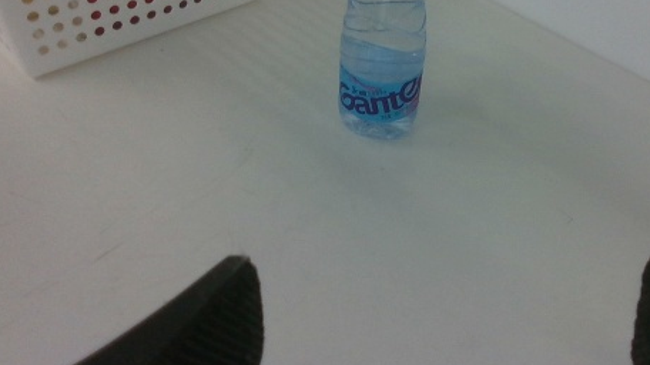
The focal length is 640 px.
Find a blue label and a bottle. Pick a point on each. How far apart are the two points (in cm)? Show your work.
Blue label: at (382, 103), depth ≈ 48.5 cm
Bottle: at (382, 39), depth ≈ 45.3 cm
Offset in the image plane ≈ 4.4 cm
Depth offset = 48.5 − 45.3 = 3.2 cm
Total distance = √(offset in the image plane² + depth offset²) = √(4.4² + 3.2²) = 5.4 cm
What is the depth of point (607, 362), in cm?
39.2
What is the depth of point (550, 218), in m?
0.48
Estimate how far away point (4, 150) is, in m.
0.47
